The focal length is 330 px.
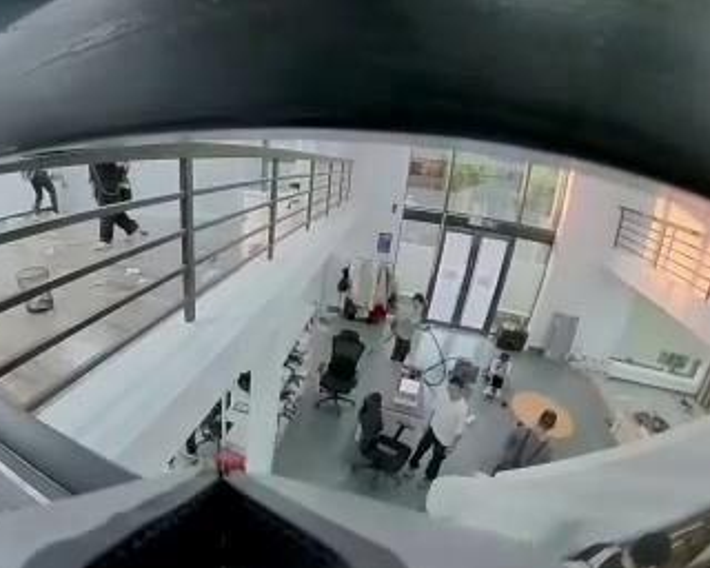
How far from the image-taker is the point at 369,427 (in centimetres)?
392.5

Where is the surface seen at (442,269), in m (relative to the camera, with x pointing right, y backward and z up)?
(2.023, -8.171, 0.335)

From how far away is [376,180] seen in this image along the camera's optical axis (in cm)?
736.7

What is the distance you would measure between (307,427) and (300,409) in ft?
1.222

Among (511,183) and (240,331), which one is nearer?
(240,331)

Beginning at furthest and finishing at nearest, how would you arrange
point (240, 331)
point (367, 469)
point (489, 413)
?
1. point (489, 413)
2. point (367, 469)
3. point (240, 331)

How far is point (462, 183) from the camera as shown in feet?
24.702

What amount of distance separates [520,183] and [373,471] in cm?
650.0

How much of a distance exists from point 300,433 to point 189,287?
358.8 centimetres

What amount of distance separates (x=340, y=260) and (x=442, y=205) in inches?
100.81

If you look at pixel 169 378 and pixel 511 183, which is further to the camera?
pixel 511 183

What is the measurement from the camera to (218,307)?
1.758 m

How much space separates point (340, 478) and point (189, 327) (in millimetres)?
3319

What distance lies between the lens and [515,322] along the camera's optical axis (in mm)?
8429

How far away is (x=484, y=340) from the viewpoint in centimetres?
838.0

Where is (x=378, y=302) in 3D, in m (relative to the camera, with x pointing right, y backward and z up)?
(0.530, -7.863, -0.421)

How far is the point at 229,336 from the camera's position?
4.953ft

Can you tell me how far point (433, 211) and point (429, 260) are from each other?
3.599 ft

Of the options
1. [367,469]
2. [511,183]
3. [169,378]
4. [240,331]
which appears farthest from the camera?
[511,183]

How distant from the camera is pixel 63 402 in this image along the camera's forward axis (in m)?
0.819

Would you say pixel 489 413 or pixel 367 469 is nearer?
pixel 367 469

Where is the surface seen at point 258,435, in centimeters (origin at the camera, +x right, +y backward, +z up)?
(-94.1, -324.9, -162.6)

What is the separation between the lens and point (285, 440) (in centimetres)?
421.6
